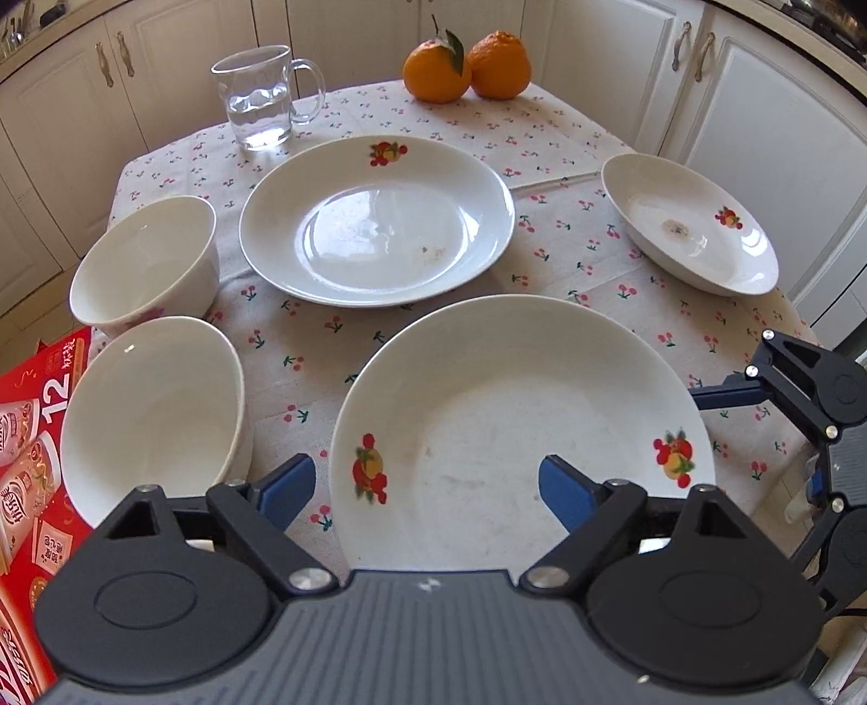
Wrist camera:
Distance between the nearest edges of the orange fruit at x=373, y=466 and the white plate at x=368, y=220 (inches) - 3in
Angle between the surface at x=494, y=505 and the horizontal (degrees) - 5°
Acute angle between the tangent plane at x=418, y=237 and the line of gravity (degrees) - 89°
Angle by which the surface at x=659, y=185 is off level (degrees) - 45°
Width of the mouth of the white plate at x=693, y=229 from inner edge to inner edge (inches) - 7in
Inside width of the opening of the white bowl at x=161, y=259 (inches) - 4in
